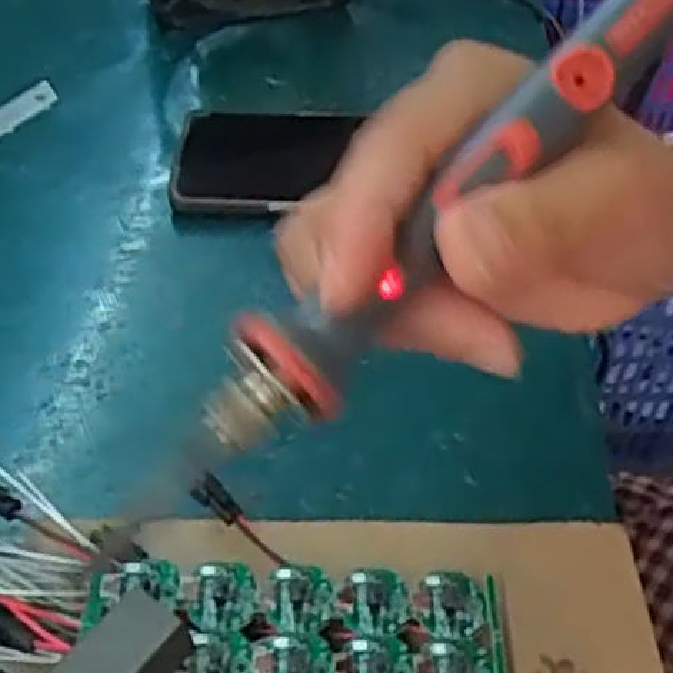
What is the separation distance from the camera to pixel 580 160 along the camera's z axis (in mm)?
223

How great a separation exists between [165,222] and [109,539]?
0.178m

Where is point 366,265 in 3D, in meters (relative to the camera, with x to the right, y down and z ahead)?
(0.006, -0.014, 0.201)

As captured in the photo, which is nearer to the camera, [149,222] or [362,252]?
[362,252]

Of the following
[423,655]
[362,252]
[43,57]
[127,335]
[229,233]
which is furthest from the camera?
[43,57]

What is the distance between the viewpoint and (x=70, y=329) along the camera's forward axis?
39.8cm

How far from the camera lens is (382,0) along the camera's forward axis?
0.591 meters

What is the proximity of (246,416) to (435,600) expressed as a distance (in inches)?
4.73

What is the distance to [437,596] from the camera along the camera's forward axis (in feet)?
0.986

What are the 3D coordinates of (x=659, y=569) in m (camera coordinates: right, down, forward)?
(0.144, 0.104, 0.454)

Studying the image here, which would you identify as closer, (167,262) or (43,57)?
(167,262)

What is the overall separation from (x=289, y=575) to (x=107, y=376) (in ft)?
0.396

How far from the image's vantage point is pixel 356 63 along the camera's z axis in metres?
0.535

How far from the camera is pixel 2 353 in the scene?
391mm

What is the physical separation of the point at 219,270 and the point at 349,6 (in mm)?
239

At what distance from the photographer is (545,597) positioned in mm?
317

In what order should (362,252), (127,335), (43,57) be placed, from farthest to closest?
1. (43,57)
2. (127,335)
3. (362,252)

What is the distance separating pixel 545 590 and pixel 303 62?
34.7cm

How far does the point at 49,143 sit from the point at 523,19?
11.25 inches

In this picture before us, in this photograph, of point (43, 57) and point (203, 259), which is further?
point (43, 57)

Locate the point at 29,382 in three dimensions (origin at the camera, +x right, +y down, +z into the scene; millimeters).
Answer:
(-115, 17, 378)

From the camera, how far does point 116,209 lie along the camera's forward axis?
1.512 feet

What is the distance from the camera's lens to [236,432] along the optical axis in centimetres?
20.7
